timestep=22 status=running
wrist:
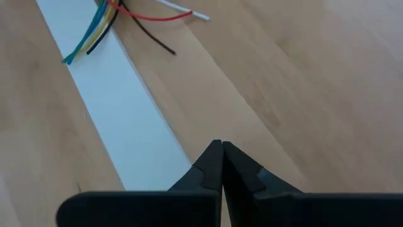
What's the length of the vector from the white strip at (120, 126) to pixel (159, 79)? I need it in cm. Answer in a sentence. Taking depth into account, the white strip at (120, 126) and pixel (159, 79) are 5.2 centimeters apart.
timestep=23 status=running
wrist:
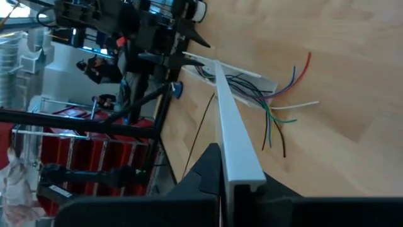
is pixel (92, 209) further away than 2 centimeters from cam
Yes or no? yes
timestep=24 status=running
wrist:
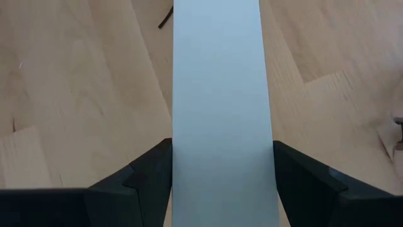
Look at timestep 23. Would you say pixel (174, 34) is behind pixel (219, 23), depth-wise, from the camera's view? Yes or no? no
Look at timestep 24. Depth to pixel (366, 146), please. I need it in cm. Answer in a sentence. The distance between the lens and pixel (366, 146) is 18.9 centimeters.
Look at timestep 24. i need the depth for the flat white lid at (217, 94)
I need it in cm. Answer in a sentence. The distance from the camera to the flat white lid at (217, 94) is 10.9 centimeters.
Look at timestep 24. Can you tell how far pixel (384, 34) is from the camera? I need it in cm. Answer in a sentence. The camera sees pixel (384, 34) at a depth of 20.2 centimeters.
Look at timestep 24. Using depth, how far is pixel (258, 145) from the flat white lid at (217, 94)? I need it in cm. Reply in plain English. Straight-line distance, pixel (258, 145) to the flat white lid at (217, 94): 3.3 centimeters.
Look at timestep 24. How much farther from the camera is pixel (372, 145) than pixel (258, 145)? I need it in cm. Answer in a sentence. Along the viewing axis, pixel (372, 145) lies beyond pixel (258, 145) by 8.5 centimeters.
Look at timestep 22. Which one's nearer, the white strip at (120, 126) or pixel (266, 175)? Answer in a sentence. Of pixel (266, 175) and the white strip at (120, 126), the one nearer the lens is pixel (266, 175).
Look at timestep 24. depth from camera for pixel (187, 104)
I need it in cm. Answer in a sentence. Judging by eye, pixel (187, 104) is 10.8 centimeters from the camera.
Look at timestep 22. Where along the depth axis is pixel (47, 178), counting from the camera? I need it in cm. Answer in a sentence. The camera sees pixel (47, 178) at a depth of 17.9 centimeters.
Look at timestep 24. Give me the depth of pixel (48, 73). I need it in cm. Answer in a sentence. Pixel (48, 73) lies at roughly 21.3 centimeters from the camera.
